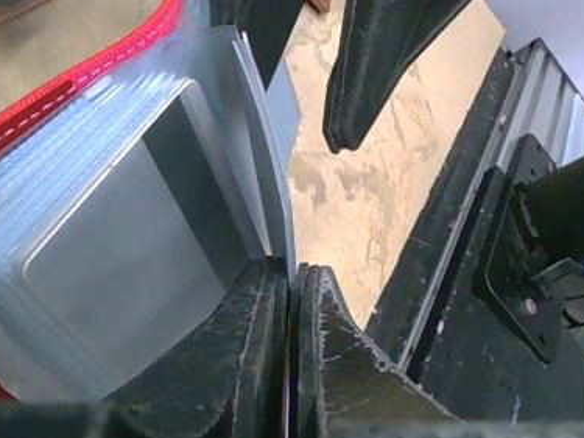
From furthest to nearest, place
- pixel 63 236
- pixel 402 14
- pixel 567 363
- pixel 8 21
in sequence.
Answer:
pixel 567 363 → pixel 8 21 → pixel 402 14 → pixel 63 236

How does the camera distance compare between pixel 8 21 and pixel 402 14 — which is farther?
pixel 8 21

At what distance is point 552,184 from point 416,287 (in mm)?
141

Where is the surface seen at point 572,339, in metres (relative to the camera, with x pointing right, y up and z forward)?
(0.181, -0.077, 0.429)

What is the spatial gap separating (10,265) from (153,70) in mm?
51

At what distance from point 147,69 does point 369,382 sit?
0.092 metres

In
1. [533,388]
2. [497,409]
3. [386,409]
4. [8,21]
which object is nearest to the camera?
[386,409]

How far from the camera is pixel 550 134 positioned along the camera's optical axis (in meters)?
0.577

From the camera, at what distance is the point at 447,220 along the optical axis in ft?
1.325

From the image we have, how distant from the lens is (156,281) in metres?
0.158

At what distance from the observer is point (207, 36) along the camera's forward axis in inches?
6.21

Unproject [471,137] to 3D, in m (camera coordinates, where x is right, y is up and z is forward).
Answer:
(0.130, 0.059, 0.476)

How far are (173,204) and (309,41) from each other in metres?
0.247

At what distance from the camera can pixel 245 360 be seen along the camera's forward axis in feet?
0.296

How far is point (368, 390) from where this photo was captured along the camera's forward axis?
0.260 feet

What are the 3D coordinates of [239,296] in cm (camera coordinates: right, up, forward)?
(-0.9, -1.3, 11.8)

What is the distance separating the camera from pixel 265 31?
0.597ft

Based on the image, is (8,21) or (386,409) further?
(8,21)

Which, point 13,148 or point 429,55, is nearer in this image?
point 13,148

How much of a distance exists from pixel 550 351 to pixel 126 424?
0.401 meters

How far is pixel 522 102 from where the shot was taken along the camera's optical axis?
0.572 metres

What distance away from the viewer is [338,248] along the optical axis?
32.1 cm

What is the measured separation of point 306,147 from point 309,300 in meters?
0.224
